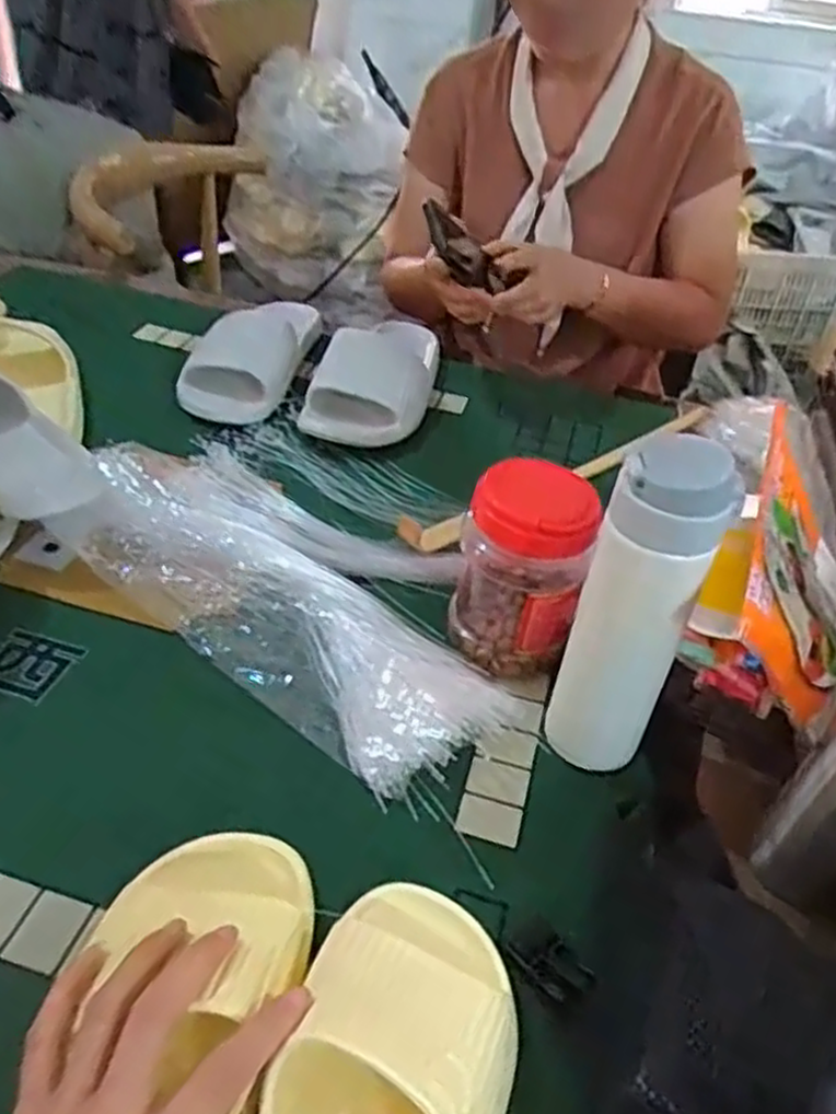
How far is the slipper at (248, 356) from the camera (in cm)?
92.7
